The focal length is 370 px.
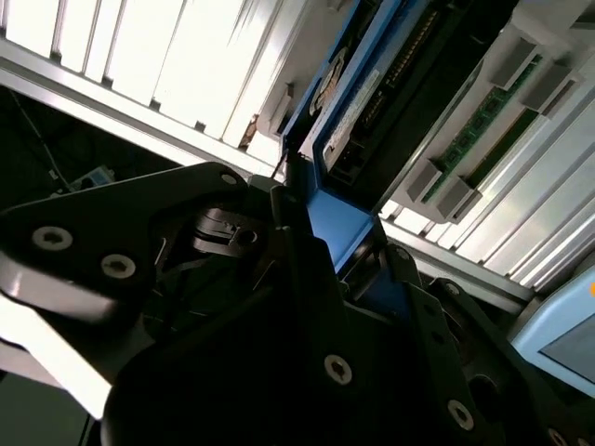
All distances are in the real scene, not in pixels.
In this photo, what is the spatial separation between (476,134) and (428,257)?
0.487 ft

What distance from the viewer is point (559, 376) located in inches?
17.32

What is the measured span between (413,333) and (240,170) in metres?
0.271

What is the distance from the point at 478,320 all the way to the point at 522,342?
1.218 feet

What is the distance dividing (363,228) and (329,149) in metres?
0.033

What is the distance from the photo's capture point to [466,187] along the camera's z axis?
1.046 feet

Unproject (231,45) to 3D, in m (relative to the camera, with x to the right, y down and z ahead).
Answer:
(-0.050, -0.135, 0.281)

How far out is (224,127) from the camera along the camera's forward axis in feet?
1.034

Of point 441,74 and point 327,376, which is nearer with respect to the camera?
point 327,376

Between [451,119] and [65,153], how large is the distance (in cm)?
122.7

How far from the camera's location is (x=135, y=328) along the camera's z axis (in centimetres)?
6.9

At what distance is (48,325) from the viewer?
0.203 feet

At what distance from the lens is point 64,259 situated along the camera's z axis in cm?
6.3

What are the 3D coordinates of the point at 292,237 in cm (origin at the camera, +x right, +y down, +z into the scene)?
(-0.1, 0.4, 9.4)

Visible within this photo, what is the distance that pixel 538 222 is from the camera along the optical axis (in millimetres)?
367

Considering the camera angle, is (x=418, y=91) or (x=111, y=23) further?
(x=111, y=23)

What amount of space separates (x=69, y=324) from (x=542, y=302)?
449 millimetres

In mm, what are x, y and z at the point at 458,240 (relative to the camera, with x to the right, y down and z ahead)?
(168, 20, 377)

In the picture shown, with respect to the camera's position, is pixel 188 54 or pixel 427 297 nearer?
pixel 427 297

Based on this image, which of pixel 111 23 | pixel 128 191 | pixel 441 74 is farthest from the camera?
pixel 111 23

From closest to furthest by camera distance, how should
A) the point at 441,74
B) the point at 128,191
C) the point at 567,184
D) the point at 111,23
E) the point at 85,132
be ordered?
the point at 128,191, the point at 441,74, the point at 111,23, the point at 567,184, the point at 85,132

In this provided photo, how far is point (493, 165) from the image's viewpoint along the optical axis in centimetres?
31.2

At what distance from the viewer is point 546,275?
0.408m
